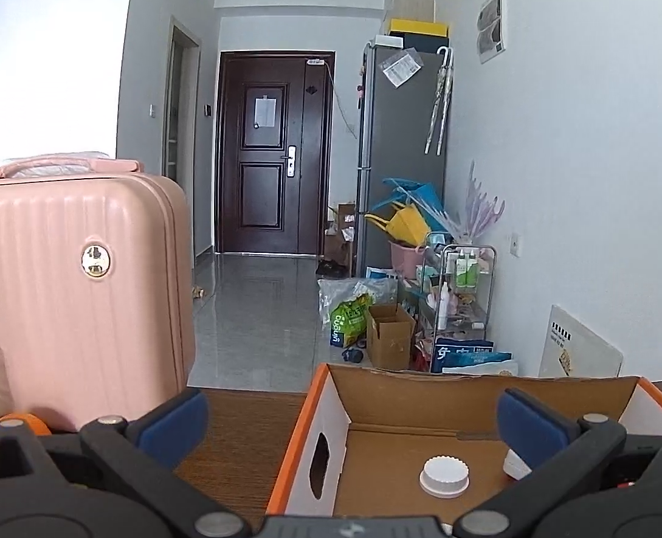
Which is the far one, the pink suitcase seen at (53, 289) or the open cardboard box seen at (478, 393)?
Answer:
open cardboard box
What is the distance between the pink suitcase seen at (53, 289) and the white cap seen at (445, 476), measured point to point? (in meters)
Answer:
0.35
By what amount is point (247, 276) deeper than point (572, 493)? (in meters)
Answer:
3.85
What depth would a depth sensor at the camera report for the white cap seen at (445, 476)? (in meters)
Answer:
0.33
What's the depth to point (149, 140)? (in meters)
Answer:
2.88
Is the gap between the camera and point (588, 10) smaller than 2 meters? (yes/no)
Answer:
Yes.
